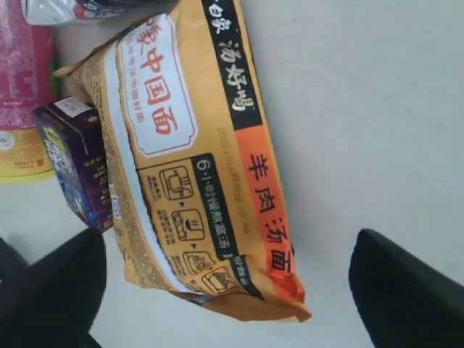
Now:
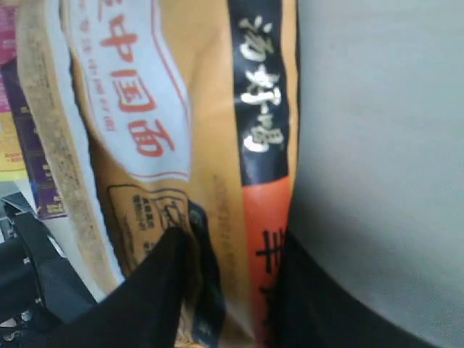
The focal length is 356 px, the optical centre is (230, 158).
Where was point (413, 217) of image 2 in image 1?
[298, 163]
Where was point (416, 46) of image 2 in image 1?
[291, 84]
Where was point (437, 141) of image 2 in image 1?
[303, 124]
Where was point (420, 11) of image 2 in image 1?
[292, 70]
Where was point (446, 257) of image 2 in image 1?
[312, 180]
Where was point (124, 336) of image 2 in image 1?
on the gripper
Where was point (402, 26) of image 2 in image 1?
[285, 76]
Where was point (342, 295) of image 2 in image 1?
on the gripper
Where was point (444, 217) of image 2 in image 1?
[309, 160]
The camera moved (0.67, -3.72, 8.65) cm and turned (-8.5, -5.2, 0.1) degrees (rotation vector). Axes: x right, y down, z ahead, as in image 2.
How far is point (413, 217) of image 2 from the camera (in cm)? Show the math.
Same point in image 1: (298, 163)
Lens distortion: small
With the camera's turn undone = (298, 163) rotated by (8.5, 5.2, -0.1) degrees = (333, 109)
Disparity in y = 109 - 217 = -108 px
Pixels from centre = 109 - 158 = -49 px
Depth = (focal length * move down - pixels from centre * move ahead) / disparity = (356 * (-3.72) - (-49) * 8.65) / (-108) = (-1324.32 - (-423.85)) / (-108) = -900.47 / (-108) = 8.3 cm
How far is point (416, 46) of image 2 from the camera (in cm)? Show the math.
Same point in image 1: (291, 84)
Lens distortion: small
With the camera's turn undone = (291, 84) rotated by (8.5, 5.2, -0.1) degrees = (328, 24)
Disparity in x = 328 - 416 = -88 px
Pixels from centre = 328 - 230 = 98 px
Depth = (focal length * move right - pixels from centre * move ahead) / disparity = (356 * 0.67 - 98 * 8.65) / (-88) = (238.52 - 847.7) / (-88) = -609.18 / (-88) = 6.9 cm
